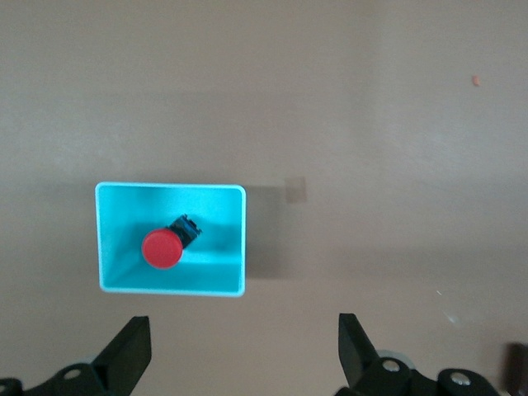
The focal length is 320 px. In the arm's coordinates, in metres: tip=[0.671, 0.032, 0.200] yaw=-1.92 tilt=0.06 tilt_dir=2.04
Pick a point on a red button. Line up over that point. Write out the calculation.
Red button: at (162, 247)
Where the gripper would land: (265, 231)
Gap right in the image ≈ -0.092 m
Gap up in the image ≈ 0.005 m (measured in the arm's xy plane; from this camera angle, the point appears below the landing spot)
Image right, in the arm's axes = (cos(yaw), sin(yaw)) = (cos(-1.92), sin(-1.92)) = (-0.342, -0.940)
Image up, in the arm's axes = (-sin(yaw), cos(yaw)) = (0.940, -0.342)
Move = gap right · image right + gap up · image up = -0.092 · (-0.342, -0.940) + 0.005 · (0.940, -0.342) = (0.036, 0.085) m
Goal = tip + move = (0.671, 0.032) + (0.036, 0.085) = (0.707, 0.117) m
Distance to move = √(0.036² + 0.085²) = 0.092 m
Lined up before the move (within 0.02 m)? 0.092 ≥ 0.02, so no
